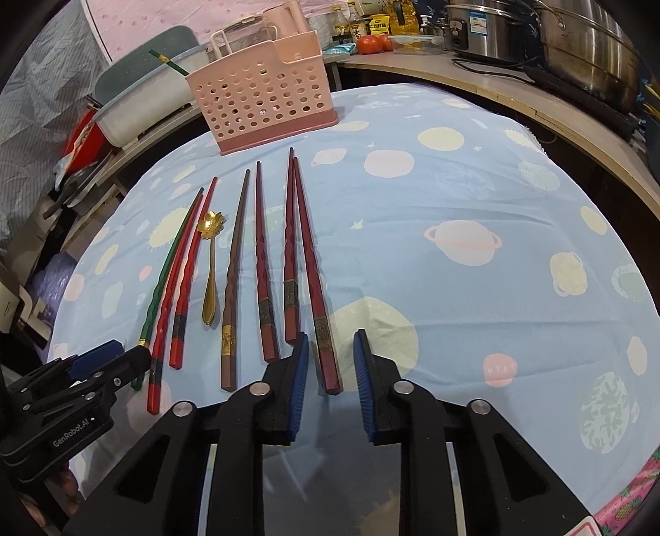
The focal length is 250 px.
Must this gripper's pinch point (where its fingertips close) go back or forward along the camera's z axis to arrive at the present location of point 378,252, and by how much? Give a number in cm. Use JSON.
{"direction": "forward", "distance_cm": 2.9}

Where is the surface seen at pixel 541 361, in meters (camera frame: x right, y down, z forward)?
(0.108, 0.043, 0.094)

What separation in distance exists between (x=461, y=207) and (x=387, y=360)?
13.2 centimetres

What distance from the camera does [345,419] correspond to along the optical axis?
10.4 centimetres

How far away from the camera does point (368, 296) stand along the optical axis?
0.140 m

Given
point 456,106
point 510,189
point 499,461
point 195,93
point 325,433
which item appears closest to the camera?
point 499,461

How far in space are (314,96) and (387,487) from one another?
383 millimetres

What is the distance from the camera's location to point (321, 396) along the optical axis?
112 millimetres

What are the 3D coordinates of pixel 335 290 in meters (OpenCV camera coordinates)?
(0.002, 0.008, 0.147)

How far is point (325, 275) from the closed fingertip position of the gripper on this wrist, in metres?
0.046

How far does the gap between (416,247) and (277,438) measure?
0.132 meters

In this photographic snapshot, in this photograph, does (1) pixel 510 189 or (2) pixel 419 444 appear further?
(1) pixel 510 189

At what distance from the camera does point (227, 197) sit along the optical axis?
0.242 meters

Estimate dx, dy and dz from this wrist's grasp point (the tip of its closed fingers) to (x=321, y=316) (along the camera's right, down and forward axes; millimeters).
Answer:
(-7, -16, 9)

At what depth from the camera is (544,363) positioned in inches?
3.66

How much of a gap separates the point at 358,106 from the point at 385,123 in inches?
3.83

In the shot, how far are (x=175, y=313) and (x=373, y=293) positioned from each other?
0.457ft

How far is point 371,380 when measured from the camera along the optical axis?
8.4 cm

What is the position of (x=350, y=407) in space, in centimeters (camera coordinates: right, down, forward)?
(0.8, 6.0, 10.7)

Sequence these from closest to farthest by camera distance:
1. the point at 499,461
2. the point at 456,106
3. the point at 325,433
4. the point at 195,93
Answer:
the point at 499,461
the point at 325,433
the point at 195,93
the point at 456,106

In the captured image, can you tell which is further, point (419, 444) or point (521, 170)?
point (521, 170)

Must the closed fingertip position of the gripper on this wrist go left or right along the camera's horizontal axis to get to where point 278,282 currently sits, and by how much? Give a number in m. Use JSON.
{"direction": "left", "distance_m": 0.035}

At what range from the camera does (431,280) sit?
0.453 feet

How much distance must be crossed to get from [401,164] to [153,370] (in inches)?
10.24

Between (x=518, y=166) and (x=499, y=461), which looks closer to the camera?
(x=499, y=461)

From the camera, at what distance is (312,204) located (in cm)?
20.0

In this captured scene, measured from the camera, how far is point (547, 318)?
4.16 inches
